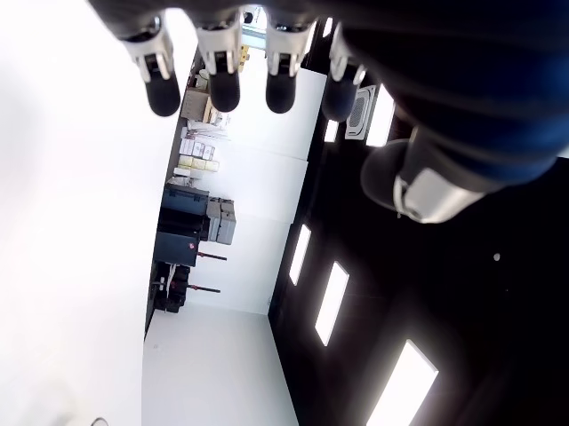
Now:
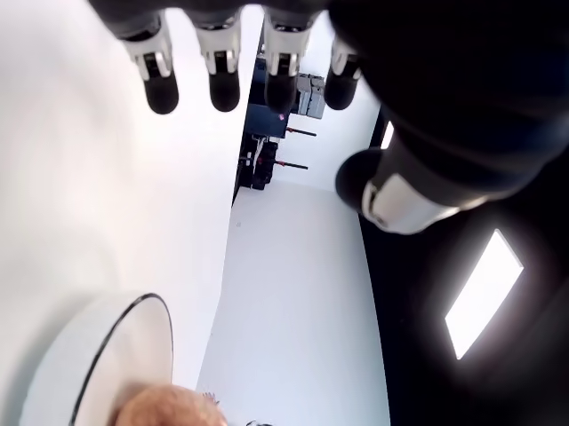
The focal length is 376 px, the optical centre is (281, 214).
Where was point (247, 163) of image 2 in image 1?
[161, 288]
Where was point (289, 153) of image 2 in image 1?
[201, 277]
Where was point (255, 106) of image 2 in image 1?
[165, 235]
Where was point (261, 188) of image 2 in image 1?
[176, 311]
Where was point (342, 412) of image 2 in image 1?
out of view
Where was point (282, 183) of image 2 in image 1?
[196, 306]
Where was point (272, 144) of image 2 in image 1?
[184, 268]
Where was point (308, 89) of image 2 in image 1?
[218, 215]
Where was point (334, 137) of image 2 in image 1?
[245, 259]
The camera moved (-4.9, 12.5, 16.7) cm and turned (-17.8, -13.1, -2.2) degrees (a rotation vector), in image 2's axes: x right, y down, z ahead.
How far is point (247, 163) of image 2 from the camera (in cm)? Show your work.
Same point in image 1: (161, 288)
Lens distortion: too large to triangulate
Estimated depth ≈ 743.0 cm
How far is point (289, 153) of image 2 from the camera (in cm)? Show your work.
Same point in image 1: (201, 277)
Lens distortion: small
Corrected for the turn = (201, 277) rotated by (17.8, 13.1, 2.2) degrees = (289, 157)
Shift in y = 157 − 153 = 4 px, too small to triangulate
Estimated depth ≈ 828.8 cm
